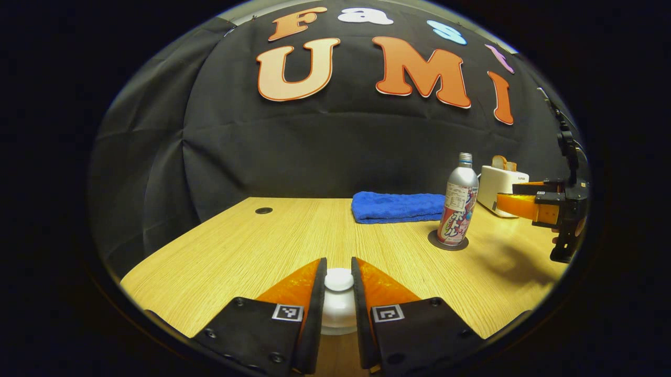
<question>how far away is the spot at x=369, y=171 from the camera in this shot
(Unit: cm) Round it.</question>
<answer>Close to 56 centimeters.</answer>
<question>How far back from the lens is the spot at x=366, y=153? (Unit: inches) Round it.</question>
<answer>Roughly 21 inches.</answer>
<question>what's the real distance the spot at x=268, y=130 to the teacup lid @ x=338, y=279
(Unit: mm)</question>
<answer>My estimate is 554 millimeters.</answer>
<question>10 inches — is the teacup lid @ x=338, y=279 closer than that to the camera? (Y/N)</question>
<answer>Y</answer>
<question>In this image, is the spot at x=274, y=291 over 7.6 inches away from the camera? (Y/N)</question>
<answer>N</answer>
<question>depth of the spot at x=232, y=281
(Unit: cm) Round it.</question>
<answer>Looks like 19 centimeters.</answer>
